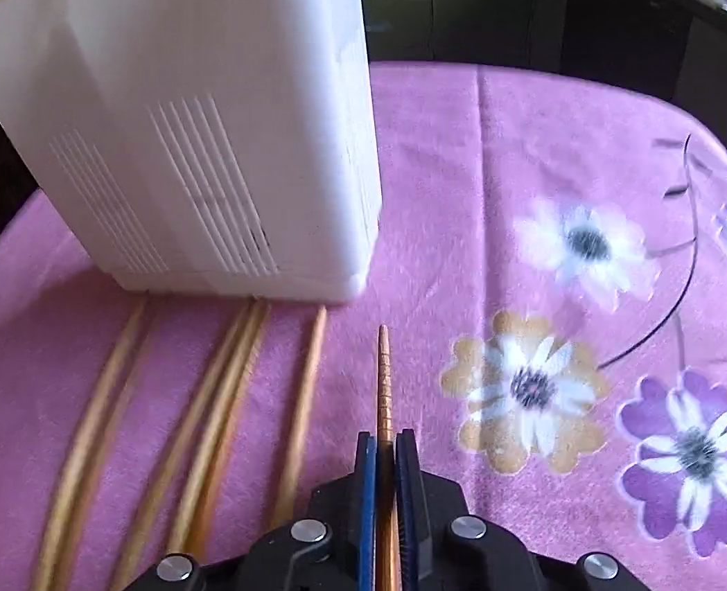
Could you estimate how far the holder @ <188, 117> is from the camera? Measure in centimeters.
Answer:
About 10.9 cm
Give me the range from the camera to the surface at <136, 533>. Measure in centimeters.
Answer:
About 12.2 cm
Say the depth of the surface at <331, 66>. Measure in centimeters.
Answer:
About 10.1 cm
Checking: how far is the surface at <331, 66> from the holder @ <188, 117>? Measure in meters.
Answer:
About 0.043 m
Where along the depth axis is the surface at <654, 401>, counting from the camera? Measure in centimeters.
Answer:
About 13.1 cm
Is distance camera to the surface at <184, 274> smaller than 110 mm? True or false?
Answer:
False
